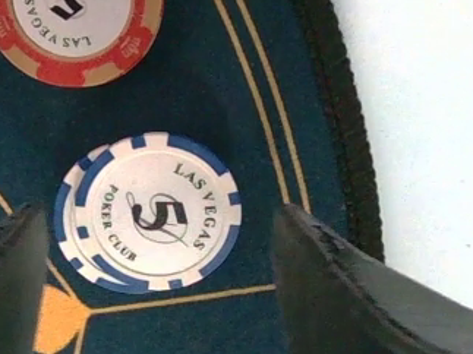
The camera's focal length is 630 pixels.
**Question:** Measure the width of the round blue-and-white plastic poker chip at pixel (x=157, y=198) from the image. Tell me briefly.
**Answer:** Close to 4.0 centimetres.

